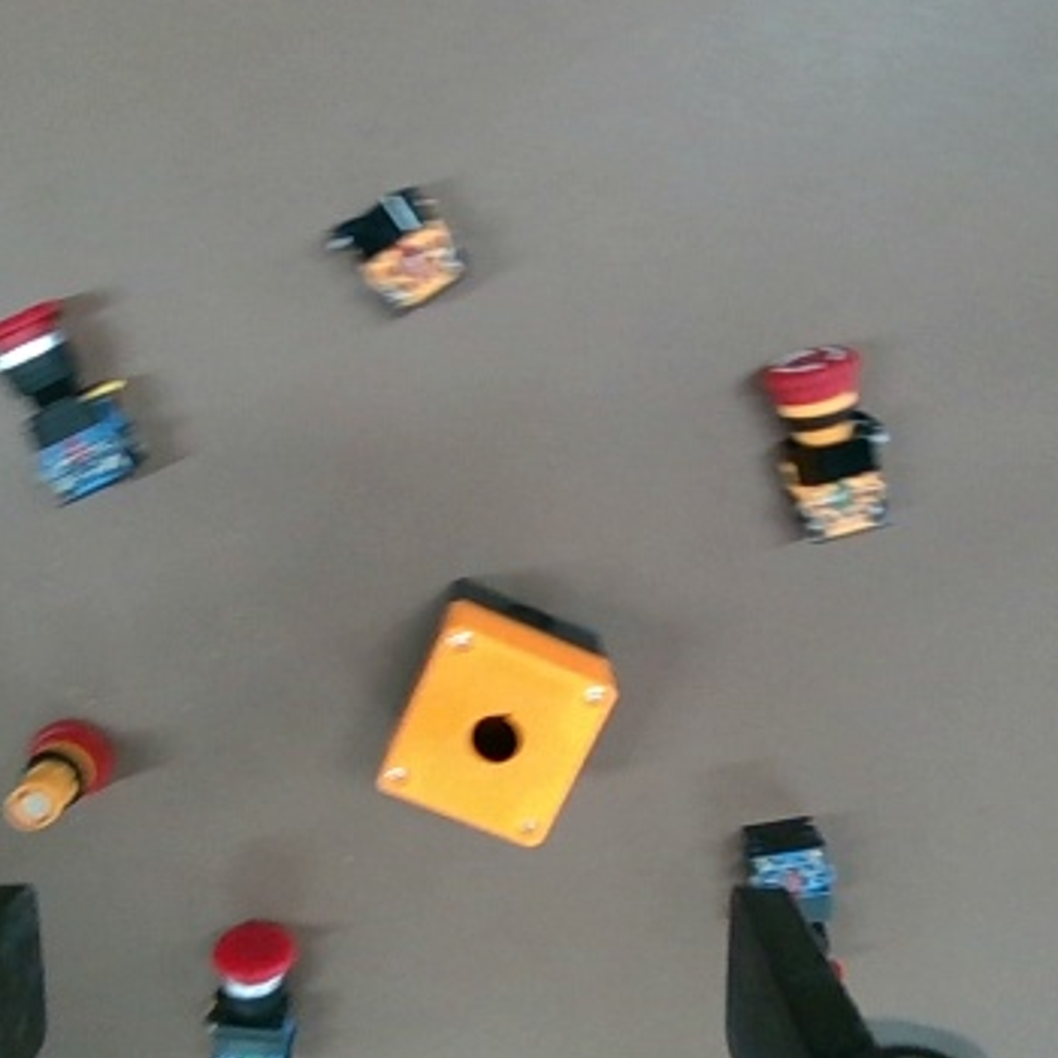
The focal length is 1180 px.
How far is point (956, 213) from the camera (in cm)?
47.6
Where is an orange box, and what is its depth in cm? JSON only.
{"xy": [512, 702], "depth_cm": 46.7}
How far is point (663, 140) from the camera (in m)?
0.470
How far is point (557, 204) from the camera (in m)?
0.477
